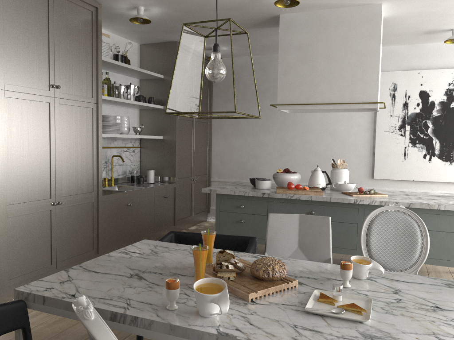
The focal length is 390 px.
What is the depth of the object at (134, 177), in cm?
472.2
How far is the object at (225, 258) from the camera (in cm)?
172.1
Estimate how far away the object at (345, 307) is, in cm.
139.5
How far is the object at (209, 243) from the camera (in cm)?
180.5
